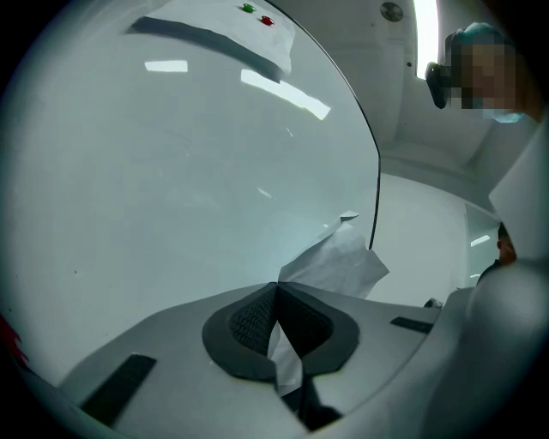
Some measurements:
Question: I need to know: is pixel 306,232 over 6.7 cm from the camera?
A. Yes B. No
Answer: A

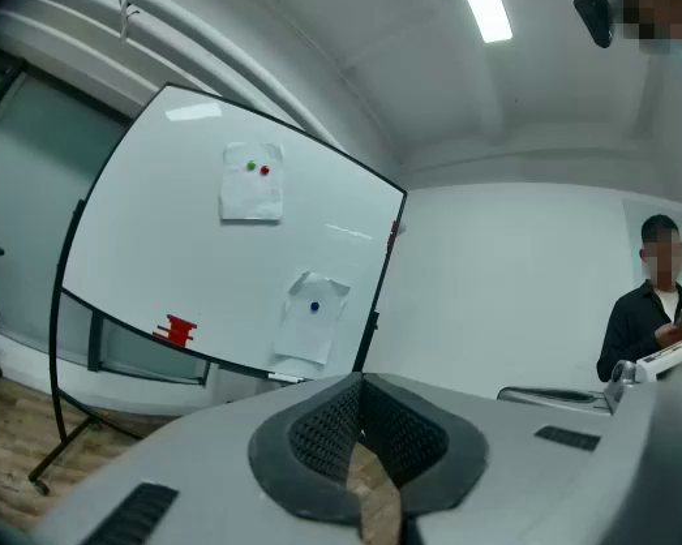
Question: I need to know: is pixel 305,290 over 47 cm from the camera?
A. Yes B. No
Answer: A

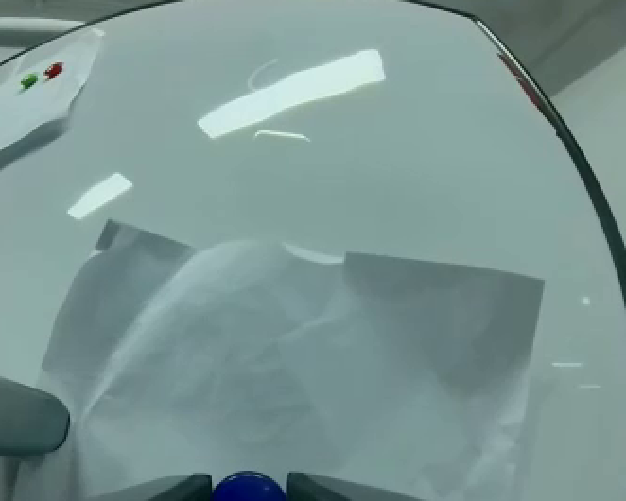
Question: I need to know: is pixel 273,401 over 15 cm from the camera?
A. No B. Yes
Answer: A

